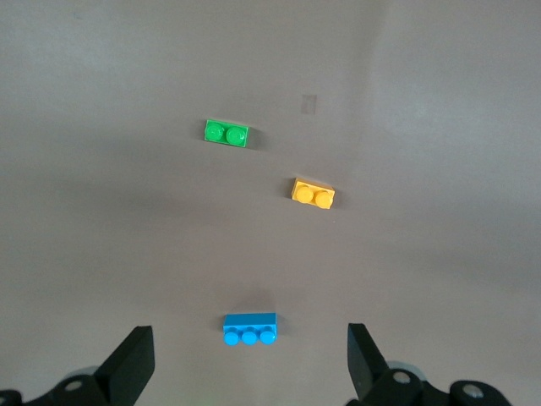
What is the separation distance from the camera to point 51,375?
0.656 metres

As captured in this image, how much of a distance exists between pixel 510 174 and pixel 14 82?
2.708ft

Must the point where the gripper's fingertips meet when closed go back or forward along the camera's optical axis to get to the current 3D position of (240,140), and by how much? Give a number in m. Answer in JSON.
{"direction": "forward", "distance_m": 0.323}

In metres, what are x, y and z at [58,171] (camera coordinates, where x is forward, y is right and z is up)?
(0.550, -0.363, 0.060)

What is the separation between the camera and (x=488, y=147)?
53.9 centimetres

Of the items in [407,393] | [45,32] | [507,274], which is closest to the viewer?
[407,393]

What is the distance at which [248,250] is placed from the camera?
0.586 meters

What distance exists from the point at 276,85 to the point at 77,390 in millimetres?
487

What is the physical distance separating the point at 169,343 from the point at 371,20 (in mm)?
668

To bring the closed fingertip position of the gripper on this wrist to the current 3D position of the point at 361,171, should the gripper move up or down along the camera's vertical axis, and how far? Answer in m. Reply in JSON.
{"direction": "up", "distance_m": 0.122}

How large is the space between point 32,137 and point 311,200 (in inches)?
18.48

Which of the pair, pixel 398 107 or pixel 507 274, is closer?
pixel 398 107

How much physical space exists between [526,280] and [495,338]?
130 millimetres

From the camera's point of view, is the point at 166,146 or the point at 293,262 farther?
the point at 293,262

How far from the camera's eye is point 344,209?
567 mm

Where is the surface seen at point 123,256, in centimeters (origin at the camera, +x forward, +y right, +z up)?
(58.9, -27.0, -9.0)

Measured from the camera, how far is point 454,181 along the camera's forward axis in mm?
554

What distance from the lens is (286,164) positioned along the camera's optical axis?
1.796 feet

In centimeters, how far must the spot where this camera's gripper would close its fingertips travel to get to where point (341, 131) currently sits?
43.0

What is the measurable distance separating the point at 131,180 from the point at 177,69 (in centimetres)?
19.8

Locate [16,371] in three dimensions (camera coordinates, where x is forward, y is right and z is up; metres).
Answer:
(0.652, -0.514, -0.330)

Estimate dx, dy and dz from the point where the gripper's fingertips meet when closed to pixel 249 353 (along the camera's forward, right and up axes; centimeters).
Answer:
(47.8, -3.6, -22.8)

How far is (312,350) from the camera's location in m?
0.640

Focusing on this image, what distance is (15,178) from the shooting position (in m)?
0.553

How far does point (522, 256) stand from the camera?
58.7 centimetres

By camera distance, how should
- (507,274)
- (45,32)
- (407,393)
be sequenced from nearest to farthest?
1. (407,393)
2. (45,32)
3. (507,274)
